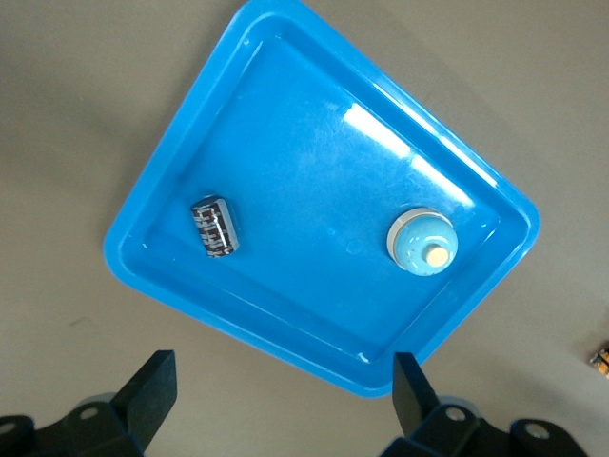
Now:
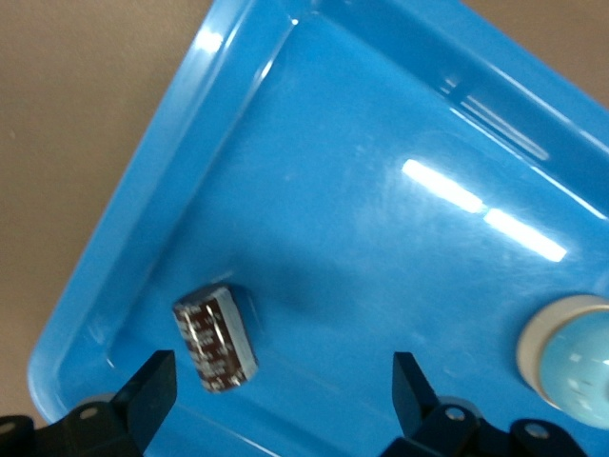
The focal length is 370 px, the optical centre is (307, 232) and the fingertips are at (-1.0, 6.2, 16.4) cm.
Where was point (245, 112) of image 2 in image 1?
[234, 92]
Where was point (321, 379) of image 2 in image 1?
[275, 255]
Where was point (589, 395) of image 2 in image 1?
[414, 257]
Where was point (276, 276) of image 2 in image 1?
[250, 193]
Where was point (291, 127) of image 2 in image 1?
[261, 103]
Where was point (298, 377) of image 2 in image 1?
[262, 253]
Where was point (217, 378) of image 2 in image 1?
[217, 249]
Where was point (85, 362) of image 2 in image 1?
[133, 243]
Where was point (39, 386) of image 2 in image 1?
[109, 255]
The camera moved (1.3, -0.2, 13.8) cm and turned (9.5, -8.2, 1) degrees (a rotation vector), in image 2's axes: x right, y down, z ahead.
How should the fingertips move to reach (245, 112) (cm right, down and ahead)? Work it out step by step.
In image 1: (234, 92)
Lens distortion: small
Without the rotation = (234, 92) rotated by (-9.5, 8.2, -1) degrees = (288, 161)
Disparity in y = 161 - 112 = 49 px
Pixels from centre = 161 - 232 = -71 px
Depth = (focal length * move down - pixels from centre * move ahead) / disparity = (370 * (-0.2) - (-71) * 13.8) / 49 = (-74 - (-979.8)) / 49 = 905.8 / 49 = 18.5 cm
Right of the camera = (x - centre x) * depth / focal length = (245 - 307) * 18.5 / 370 = -3.1 cm
Down from the camera = (y - centre y) * depth / focal length = (112 - 232) * 18.5 / 370 = -6.0 cm
From the fingertips = (right, down, depth) - fingertips = (-3.1, -6.0, 18.5) - (-1.0, 6.2, 16.4) = (-2.1, -12.2, 2.1) cm
Would the fingertips close on that exact spot? no
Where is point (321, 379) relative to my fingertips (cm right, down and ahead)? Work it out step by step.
In image 1: (275, 255)
Lens distortion: small
Without the rotation = (275, 255) rotated by (-9.5, 8.2, -1) degrees = (329, 318)
Disparity in y = 318 - 379 = -61 px
Pixels from centre = 318 - 232 = 86 px
Depth = (focal length * move down - pixels from centre * move ahead) / disparity = (370 * (-0.2) - 86 * 13.8) / (-61) = (-74 - 1186.8) / (-61) = -1260.8 / (-61) = 20.7 cm
Right of the camera = (x - centre x) * depth / focal length = (321 - 307) * 20.7 / 370 = 0.8 cm
Down from the camera = (y - centre y) * depth / focal length = (379 - 232) * 20.7 / 370 = 8.2 cm
From the fingertips = (right, down, depth) - fingertips = (0.8, 8.2, 20.7) - (-1.0, 6.2, 16.4) = (1.8, 2.0, 4.3) cm
Would the fingertips close on that exact spot? no
